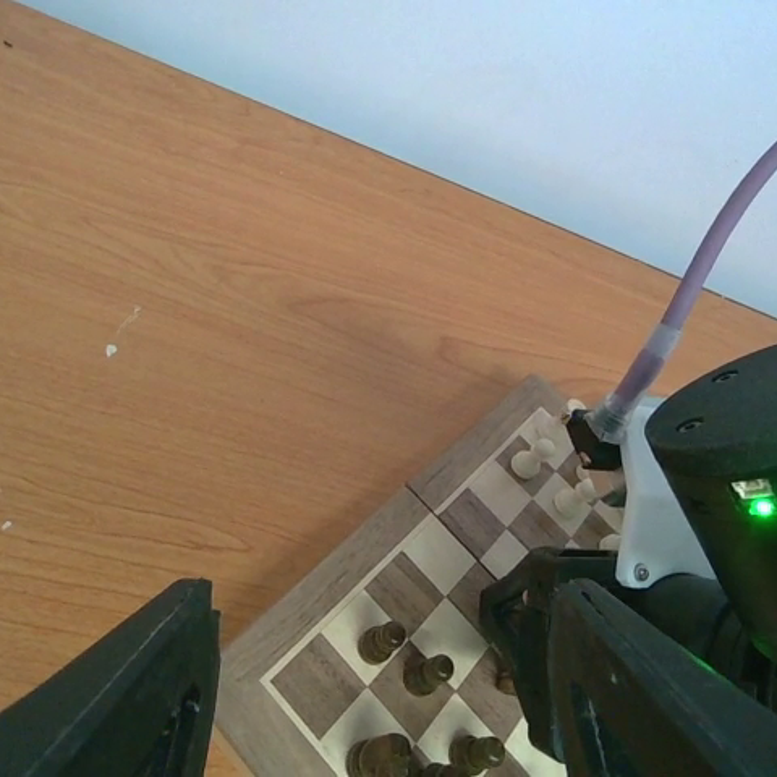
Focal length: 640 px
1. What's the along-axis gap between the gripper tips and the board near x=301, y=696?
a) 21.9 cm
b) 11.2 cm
b
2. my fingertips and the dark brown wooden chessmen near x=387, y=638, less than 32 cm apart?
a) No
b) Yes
b
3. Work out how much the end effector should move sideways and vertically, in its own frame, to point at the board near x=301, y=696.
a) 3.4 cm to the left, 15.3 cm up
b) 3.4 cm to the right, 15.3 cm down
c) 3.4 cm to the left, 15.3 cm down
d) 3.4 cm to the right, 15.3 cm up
c
